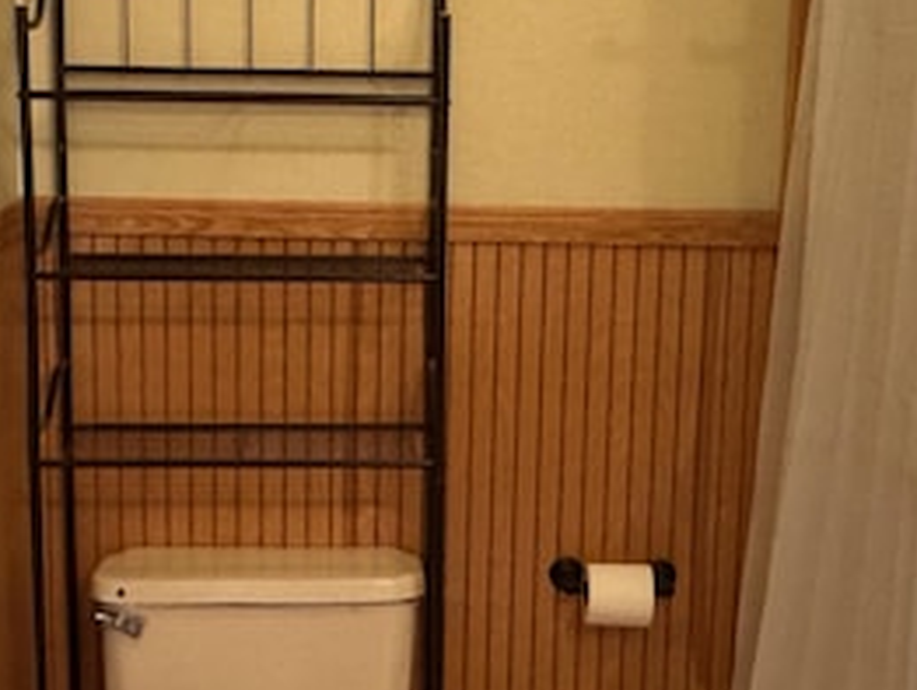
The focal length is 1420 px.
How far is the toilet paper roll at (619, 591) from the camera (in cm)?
229.3
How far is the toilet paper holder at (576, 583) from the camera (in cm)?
235.2
